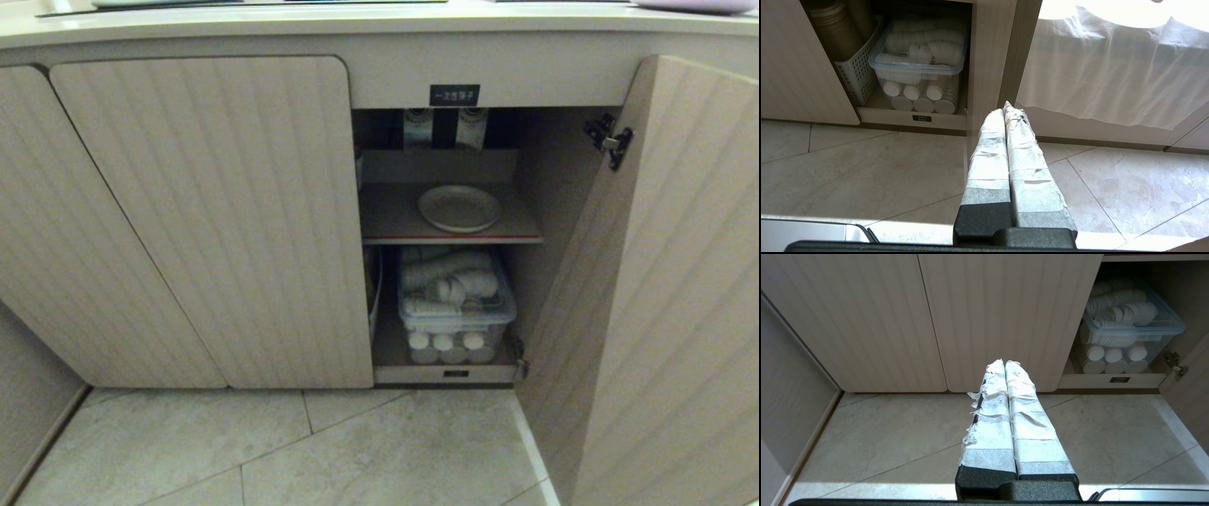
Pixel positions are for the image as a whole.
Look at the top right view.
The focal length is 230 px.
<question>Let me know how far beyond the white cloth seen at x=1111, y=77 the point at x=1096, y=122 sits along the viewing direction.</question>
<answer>Around 170 millimetres, I think.</answer>
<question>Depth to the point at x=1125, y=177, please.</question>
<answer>I'd say 879 millimetres.</answer>
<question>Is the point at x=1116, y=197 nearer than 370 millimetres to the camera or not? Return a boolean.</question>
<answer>False</answer>
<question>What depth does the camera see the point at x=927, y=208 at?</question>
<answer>I'd estimate 728 millimetres.</answer>
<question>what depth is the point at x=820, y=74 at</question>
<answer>Looks like 673 millimetres.</answer>
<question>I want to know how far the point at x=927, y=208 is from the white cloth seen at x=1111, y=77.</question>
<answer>Best guess: 697 millimetres.</answer>
